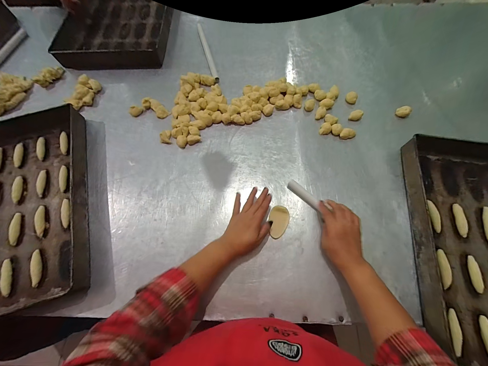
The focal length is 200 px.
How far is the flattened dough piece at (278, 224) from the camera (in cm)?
49.7
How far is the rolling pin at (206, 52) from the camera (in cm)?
71.2
